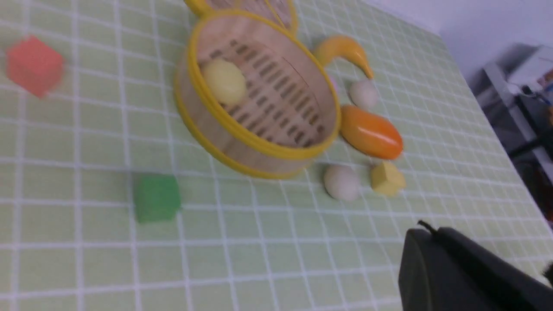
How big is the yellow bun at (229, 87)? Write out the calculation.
Real size ~ 6.2 cm
Edges: (213, 60), (239, 103)
Apparent size = sqrt((239 - 213)**2 + (103 - 60)**2) = 50 px
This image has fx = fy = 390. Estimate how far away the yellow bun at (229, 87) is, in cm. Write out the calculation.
Distance = focal length * real size / apparent size = 390 * 6.2 / 50 = 48.4 cm
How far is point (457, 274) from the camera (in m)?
0.09
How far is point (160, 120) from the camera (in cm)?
47.4
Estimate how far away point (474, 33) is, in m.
1.16
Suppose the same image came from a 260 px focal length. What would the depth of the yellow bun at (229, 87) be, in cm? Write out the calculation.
Distance = focal length * real size / apparent size = 260 * 6.2 / 50 = 32.2 cm
